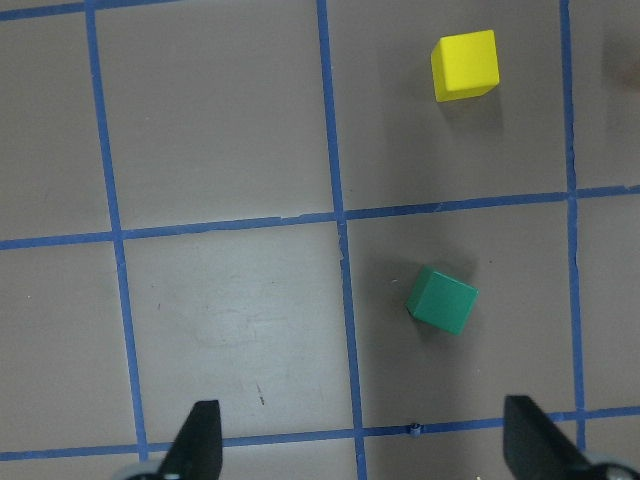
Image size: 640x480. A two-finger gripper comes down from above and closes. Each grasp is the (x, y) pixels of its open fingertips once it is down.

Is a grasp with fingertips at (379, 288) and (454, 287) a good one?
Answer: No

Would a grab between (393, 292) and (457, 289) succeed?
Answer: No

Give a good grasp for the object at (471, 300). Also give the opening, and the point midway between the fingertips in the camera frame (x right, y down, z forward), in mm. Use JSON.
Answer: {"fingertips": [[423, 325], [451, 267]], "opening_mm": 67, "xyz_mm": [118, 56, 477]}

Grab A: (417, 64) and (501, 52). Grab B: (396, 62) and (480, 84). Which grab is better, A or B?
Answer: A

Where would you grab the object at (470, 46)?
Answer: [[450, 33], [470, 107]]

